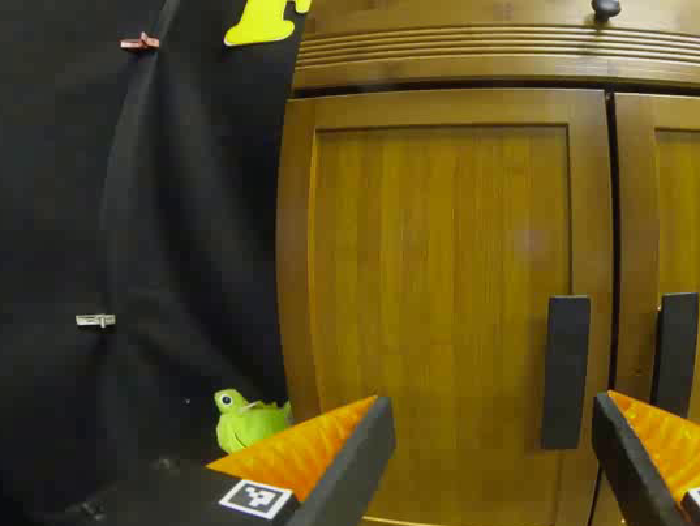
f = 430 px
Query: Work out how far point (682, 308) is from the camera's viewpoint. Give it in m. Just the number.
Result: 0.223
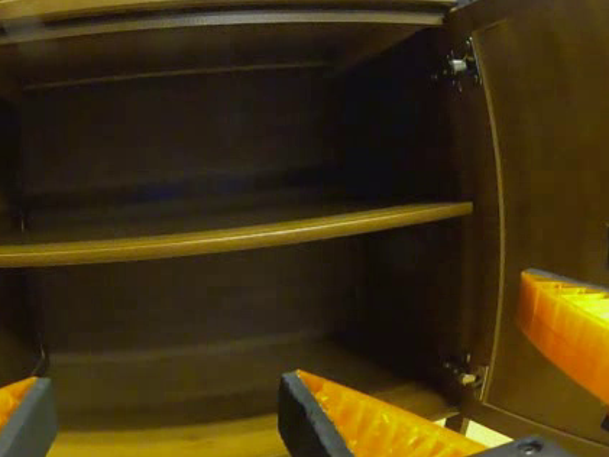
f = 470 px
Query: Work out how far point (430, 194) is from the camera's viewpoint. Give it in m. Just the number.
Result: 0.569
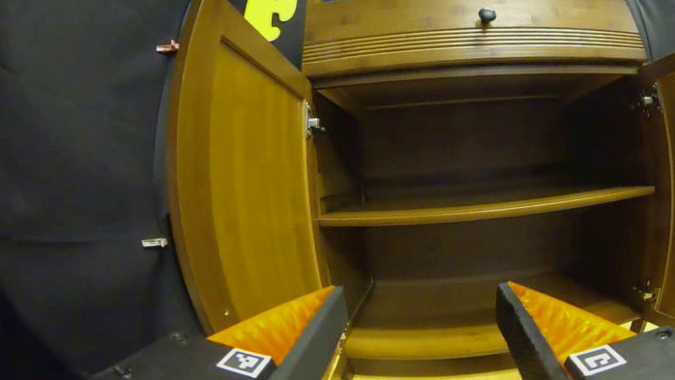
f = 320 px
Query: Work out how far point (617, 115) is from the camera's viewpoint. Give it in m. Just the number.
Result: 0.382
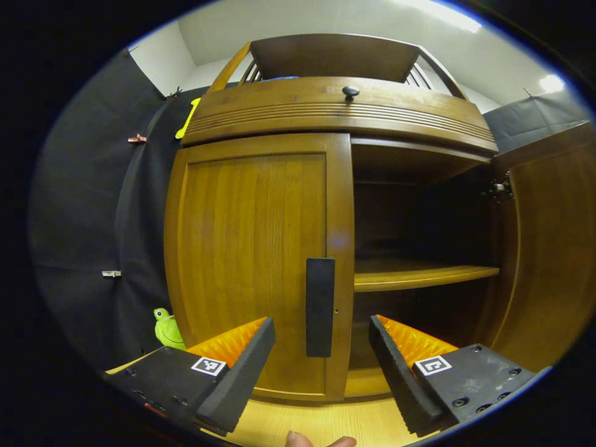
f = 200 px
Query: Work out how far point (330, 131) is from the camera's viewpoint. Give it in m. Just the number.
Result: 0.260
